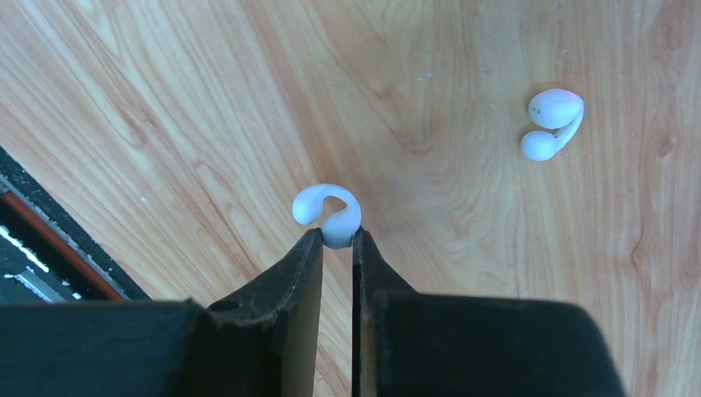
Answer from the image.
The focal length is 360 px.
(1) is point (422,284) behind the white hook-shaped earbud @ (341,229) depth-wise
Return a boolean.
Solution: true
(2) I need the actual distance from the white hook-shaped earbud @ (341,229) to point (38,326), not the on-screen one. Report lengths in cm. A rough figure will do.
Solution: 11 centimeters
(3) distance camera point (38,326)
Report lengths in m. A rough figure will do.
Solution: 0.03 meters
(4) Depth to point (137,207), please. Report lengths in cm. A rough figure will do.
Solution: 17 centimeters
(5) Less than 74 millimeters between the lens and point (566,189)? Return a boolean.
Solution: false
